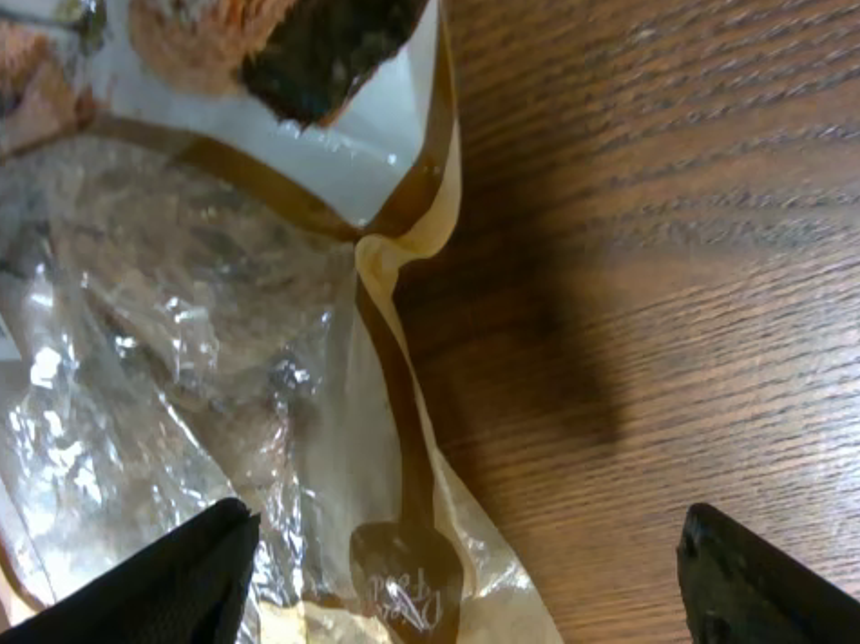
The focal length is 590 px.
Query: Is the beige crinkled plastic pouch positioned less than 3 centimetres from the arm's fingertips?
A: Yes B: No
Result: B
